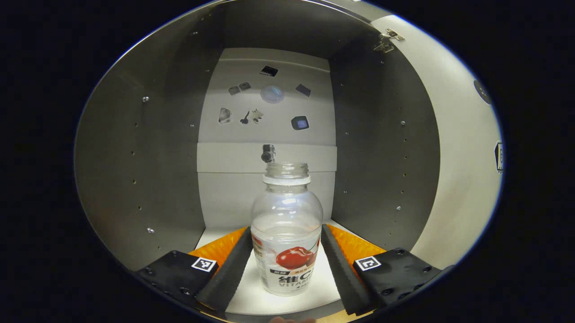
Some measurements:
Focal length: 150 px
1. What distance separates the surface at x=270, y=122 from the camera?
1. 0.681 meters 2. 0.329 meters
2
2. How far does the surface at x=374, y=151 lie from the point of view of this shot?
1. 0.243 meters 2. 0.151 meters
1
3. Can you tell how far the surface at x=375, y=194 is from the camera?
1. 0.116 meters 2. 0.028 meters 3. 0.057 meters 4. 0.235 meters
4
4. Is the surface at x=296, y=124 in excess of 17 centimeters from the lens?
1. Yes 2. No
1
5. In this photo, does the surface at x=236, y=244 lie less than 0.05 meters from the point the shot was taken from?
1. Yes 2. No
2
